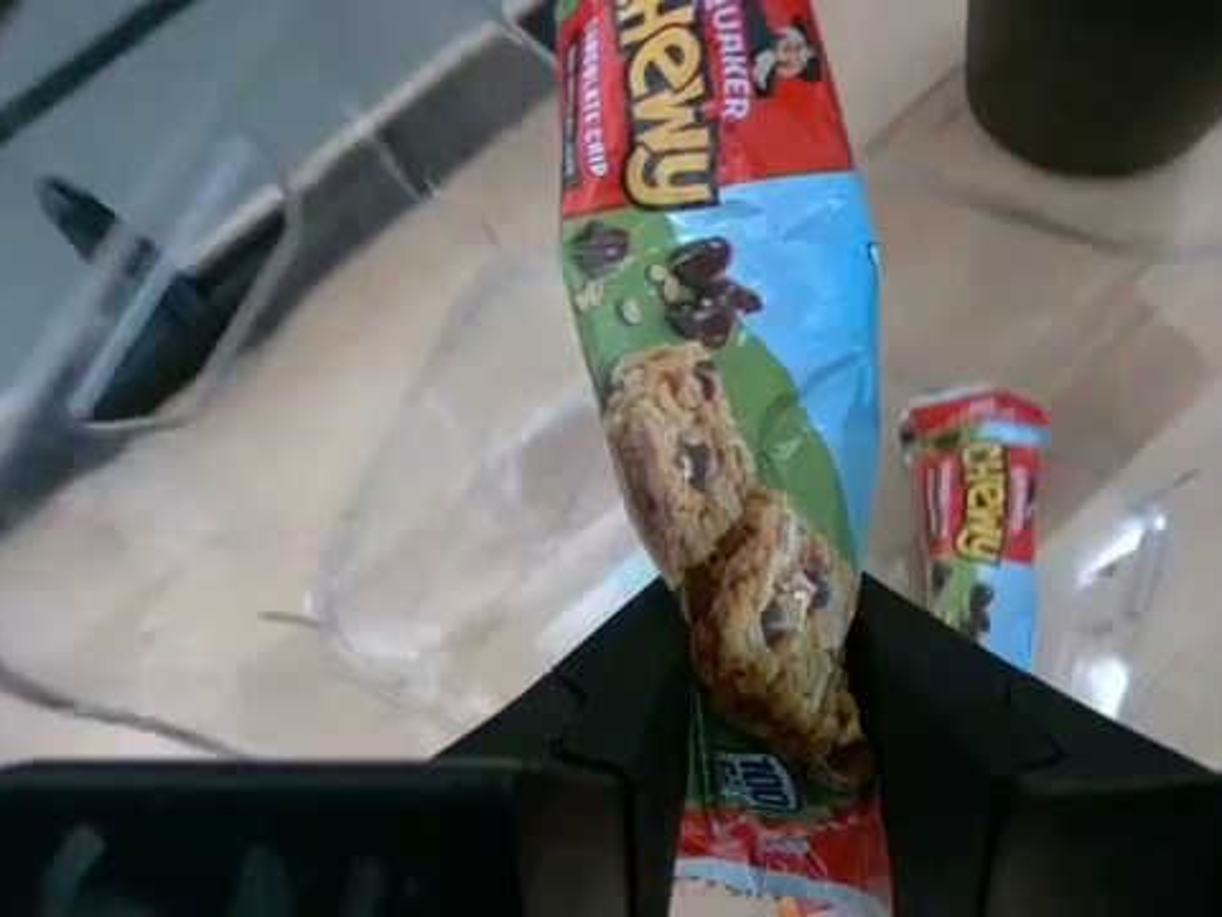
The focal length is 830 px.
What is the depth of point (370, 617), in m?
0.252
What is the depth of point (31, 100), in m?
0.324
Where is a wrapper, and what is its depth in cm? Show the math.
Position in the image: (716, 230)
Edges: (616, 457), (875, 453)
Size in the image = sqrt((875 - 616)^2 + (457 - 453)^2) = 259 px
True size: about 3.0 cm
Depth = focal length * true size / size in the image = 830 * 3.0 / 259 = 9.6 cm
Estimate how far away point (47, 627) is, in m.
0.262
